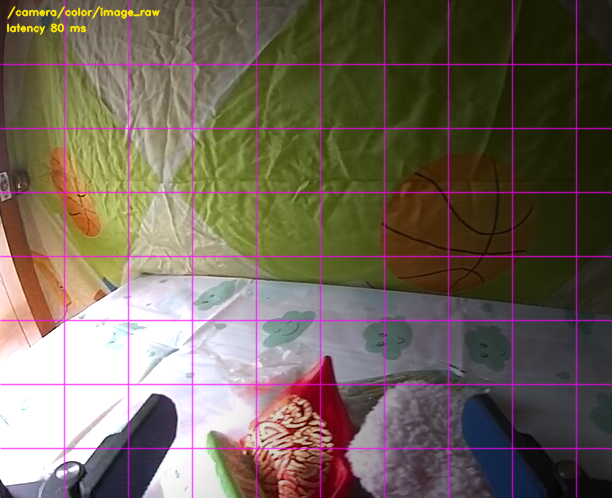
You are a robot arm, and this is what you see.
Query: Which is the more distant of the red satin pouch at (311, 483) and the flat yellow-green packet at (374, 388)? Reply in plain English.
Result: The flat yellow-green packet is further.
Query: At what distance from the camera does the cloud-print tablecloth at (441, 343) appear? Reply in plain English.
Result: I'd estimate 27.7 cm.
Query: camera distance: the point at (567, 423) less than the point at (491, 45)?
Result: Yes.
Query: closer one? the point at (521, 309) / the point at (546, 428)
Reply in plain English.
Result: The point at (546, 428), it seems.
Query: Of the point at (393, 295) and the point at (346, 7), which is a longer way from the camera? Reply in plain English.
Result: The point at (393, 295) is further.
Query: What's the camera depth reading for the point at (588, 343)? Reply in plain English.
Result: 23.7 cm, roughly.
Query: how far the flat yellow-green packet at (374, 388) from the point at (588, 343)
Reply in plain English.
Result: I'd say 23.6 cm.
